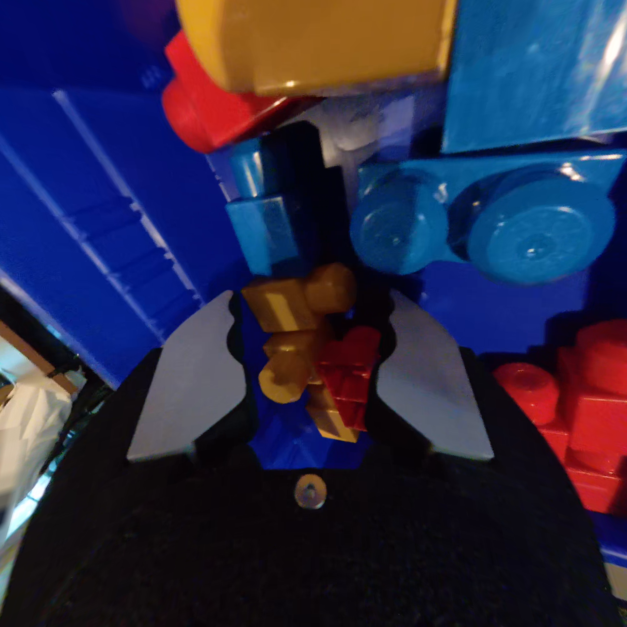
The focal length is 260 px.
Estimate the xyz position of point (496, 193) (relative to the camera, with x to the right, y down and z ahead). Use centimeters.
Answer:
(4.4, -2.9, 6.4)

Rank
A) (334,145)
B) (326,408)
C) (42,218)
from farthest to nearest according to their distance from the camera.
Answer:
1. (326,408)
2. (334,145)
3. (42,218)

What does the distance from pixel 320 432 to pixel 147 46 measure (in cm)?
23.5

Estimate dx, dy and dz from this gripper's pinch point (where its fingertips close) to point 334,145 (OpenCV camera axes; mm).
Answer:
(10, -64, -28)

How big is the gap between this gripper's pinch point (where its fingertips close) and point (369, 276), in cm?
3.4

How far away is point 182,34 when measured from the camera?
3.35 inches

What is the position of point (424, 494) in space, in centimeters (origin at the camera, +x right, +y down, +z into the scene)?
(2.1, 3.4, 5.0)

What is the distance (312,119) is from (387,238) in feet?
0.254

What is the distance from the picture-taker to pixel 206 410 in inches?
2.72

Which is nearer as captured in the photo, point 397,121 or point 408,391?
point 408,391

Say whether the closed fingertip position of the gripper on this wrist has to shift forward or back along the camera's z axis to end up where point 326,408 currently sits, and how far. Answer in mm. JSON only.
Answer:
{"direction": "forward", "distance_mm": 45}

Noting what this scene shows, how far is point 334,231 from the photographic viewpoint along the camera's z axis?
0.140m

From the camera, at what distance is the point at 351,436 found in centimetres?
19.9

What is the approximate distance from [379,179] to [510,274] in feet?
0.151

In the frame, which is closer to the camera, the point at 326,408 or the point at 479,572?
the point at 479,572

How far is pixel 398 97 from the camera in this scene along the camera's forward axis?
98 millimetres

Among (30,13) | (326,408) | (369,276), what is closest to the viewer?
(30,13)

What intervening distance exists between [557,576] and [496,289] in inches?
4.32

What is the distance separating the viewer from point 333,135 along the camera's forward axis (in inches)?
4.46

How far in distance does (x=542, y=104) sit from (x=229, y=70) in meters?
0.074

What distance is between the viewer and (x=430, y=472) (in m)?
0.063

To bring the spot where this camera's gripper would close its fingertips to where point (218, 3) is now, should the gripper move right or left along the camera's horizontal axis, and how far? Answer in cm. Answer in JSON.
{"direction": "left", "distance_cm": 1.9}

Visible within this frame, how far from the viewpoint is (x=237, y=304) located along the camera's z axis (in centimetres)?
11.7

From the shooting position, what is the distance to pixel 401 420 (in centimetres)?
6.7

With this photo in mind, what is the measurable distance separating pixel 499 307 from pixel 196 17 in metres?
0.151

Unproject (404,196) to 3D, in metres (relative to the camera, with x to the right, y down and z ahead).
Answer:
(0.023, -0.030, 0.067)
